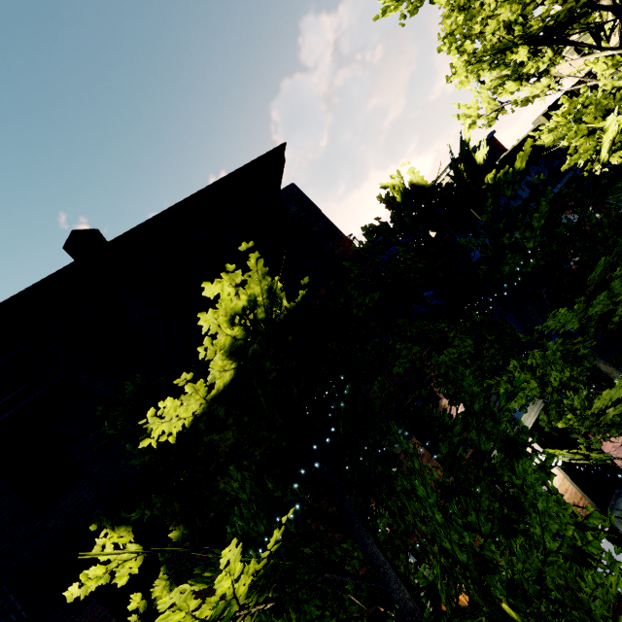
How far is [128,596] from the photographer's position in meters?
5.98

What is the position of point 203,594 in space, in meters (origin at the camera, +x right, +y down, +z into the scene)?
(-2.12, 5.59, 6.14)

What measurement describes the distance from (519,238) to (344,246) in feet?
15.7

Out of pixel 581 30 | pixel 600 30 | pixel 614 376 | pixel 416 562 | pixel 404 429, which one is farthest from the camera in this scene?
pixel 600 30

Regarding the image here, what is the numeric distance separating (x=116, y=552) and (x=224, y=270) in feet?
20.3

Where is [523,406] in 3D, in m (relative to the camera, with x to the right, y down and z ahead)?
(3.42, 1.54, 5.01)

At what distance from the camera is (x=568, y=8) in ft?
27.3

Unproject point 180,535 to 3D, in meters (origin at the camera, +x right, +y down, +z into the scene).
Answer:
(-1.46, 2.52, 3.48)

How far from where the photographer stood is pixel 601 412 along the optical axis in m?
7.23

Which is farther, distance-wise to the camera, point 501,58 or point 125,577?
point 501,58

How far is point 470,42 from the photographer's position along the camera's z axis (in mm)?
9609

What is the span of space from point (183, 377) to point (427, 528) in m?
3.41

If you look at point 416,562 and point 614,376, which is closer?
point 416,562

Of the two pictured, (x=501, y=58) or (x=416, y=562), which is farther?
(x=501, y=58)

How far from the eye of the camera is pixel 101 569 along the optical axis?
10.8 feet

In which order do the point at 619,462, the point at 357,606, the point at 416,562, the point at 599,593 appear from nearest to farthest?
1. the point at 599,593
2. the point at 357,606
3. the point at 416,562
4. the point at 619,462

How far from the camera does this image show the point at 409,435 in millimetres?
7934

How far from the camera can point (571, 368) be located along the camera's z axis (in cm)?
717

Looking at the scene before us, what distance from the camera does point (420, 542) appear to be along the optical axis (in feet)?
15.7

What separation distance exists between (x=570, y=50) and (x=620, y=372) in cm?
4399

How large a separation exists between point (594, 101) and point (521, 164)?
325 inches

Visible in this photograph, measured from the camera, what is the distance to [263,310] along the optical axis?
3.84 m

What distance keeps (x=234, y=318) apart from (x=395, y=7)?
12803mm
